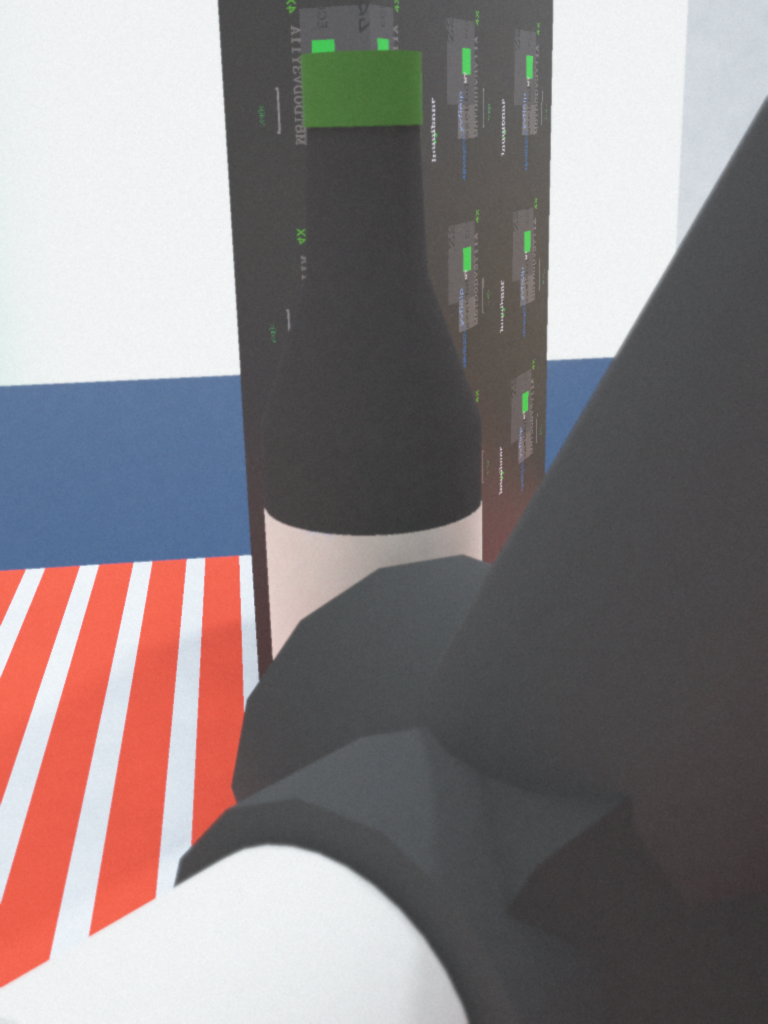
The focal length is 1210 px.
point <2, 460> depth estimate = 372 cm
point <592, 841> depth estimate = 19 cm
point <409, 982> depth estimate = 17 cm
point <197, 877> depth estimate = 19 cm
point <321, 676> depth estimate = 26 cm
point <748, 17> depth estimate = 524 cm
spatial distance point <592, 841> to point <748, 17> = 573 cm
